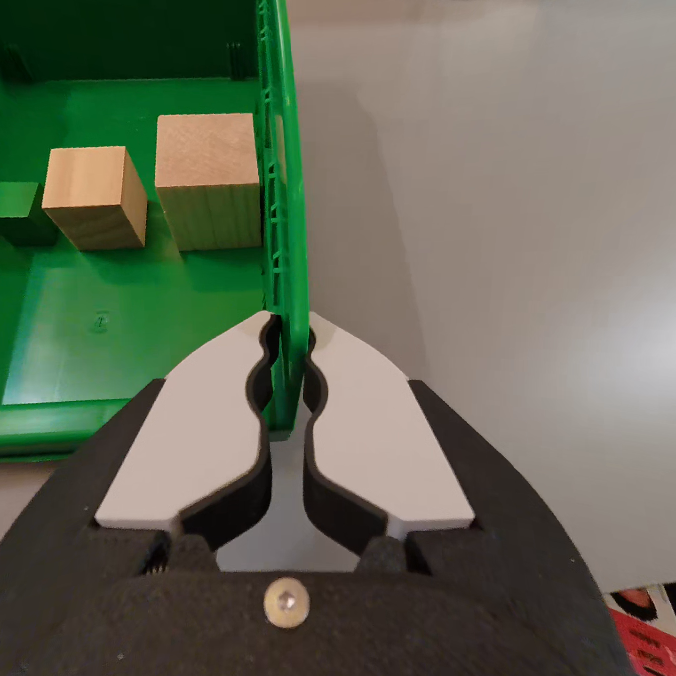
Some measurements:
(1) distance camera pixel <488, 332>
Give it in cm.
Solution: I'd say 23.0 cm.
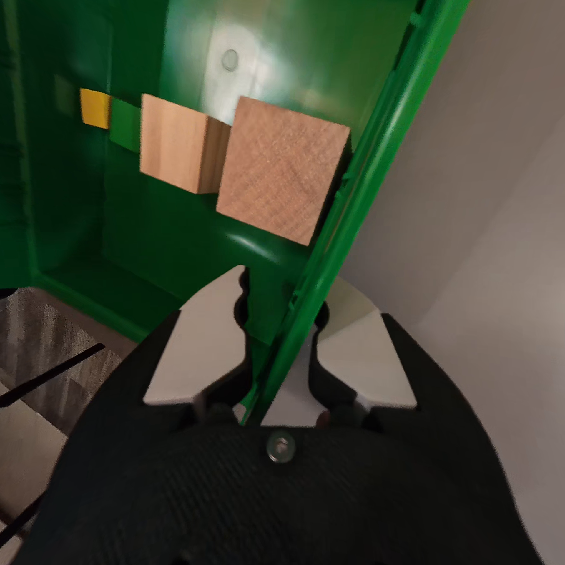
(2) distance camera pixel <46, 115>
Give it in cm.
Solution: I'd say 14.9 cm.
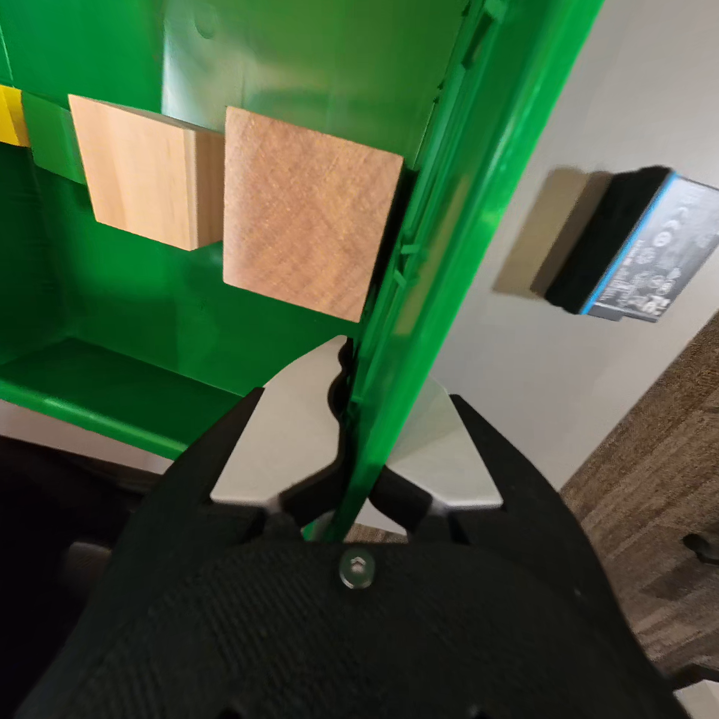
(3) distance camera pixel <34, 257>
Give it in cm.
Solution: I'd say 16.4 cm.
